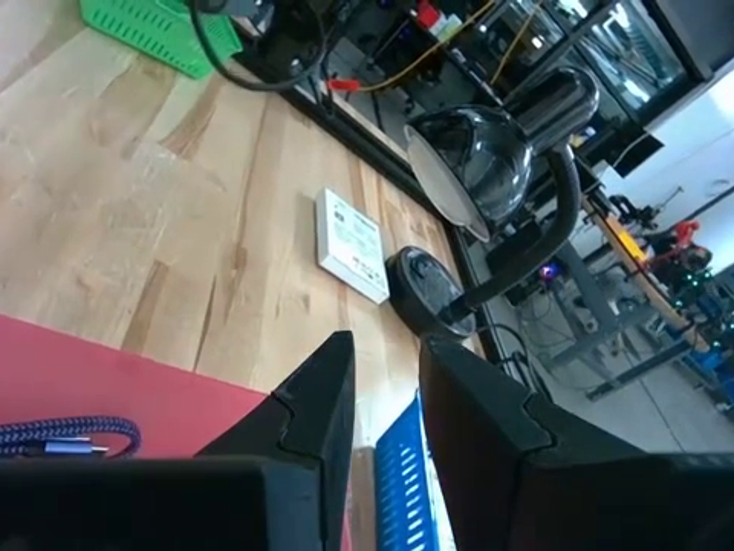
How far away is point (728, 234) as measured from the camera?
379.9 centimetres

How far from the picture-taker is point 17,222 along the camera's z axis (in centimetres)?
27.0

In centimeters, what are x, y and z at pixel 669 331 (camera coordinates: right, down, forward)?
(195.8, 36.1, 329.2)

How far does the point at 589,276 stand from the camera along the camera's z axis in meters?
3.304

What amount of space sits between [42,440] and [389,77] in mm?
3840

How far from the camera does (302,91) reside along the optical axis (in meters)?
0.674

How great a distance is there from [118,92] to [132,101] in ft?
0.040

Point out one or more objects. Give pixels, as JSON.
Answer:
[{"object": "braided cable", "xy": [0, 441]}]

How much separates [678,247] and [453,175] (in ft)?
11.789

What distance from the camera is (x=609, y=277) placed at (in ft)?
11.452

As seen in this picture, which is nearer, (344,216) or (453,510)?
(453,510)

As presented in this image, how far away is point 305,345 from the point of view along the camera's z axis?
1.268 feet

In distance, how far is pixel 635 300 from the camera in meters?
3.349

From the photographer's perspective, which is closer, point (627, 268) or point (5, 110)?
point (5, 110)

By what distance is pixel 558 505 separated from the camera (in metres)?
0.054

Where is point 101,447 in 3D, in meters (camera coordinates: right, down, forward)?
(-0.119, 0.077, 0.220)

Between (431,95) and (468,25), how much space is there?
55.3 centimetres

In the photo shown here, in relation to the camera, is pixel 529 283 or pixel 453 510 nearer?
pixel 453 510
